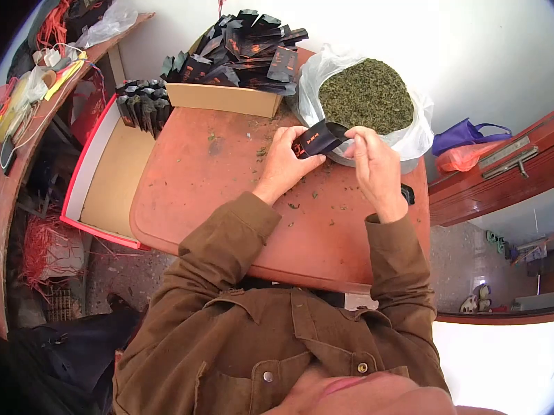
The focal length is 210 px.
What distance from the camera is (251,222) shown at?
13.53 inches

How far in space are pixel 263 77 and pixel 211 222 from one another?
1.067 feet

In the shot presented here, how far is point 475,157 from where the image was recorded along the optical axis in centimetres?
48.6

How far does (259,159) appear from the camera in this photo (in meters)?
0.447

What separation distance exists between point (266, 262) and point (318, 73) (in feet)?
1.249

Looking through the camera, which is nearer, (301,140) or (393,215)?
(393,215)

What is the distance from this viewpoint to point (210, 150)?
17.14 inches

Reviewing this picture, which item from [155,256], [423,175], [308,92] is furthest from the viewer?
[155,256]

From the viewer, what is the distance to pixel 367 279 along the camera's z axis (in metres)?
0.424

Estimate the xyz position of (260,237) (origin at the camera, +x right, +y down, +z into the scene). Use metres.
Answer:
(-0.027, 0.049, 0.354)

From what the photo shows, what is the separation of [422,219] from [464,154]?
1.083 ft

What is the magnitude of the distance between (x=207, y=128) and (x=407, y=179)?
550 millimetres

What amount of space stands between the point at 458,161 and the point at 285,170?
644 mm

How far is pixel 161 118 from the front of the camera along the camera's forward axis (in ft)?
1.778

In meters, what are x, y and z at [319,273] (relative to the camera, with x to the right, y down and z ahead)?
(0.086, 0.135, 0.414)

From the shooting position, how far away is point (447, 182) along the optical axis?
620 millimetres

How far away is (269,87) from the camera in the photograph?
0.382m

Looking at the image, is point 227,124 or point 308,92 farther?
point 227,124

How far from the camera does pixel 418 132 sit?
0.378 metres

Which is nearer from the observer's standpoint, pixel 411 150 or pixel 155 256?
pixel 411 150

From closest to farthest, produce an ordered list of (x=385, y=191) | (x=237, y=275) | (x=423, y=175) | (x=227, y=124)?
(x=385, y=191) < (x=237, y=275) < (x=227, y=124) < (x=423, y=175)

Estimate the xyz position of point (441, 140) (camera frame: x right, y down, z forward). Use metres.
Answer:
(0.684, -0.285, 0.664)

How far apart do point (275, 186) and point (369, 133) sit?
0.549 ft
